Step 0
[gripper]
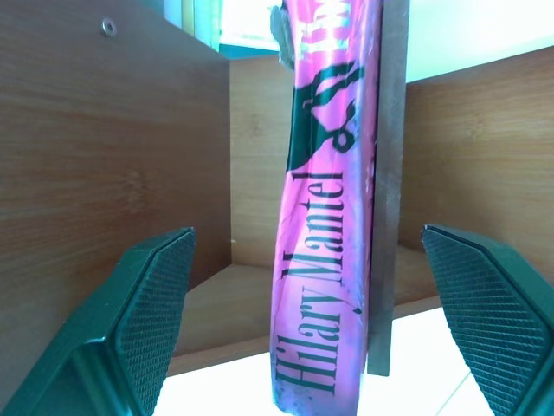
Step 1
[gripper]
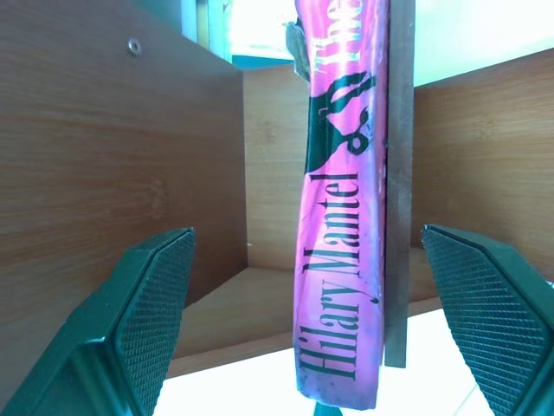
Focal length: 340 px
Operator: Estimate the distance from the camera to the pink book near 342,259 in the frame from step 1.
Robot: Around 9.6 centimeters.
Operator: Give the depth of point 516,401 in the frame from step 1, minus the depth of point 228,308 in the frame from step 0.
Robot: -13.9 centimeters.
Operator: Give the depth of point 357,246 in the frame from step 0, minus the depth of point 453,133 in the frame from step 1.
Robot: -21.7 centimeters.
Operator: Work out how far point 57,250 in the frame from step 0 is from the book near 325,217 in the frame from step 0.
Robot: Around 11.6 centimeters.
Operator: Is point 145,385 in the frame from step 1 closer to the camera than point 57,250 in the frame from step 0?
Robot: Yep.
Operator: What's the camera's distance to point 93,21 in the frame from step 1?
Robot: Around 14.9 centimeters.
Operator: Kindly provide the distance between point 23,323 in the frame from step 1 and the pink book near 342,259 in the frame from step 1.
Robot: Around 11.7 centimeters.
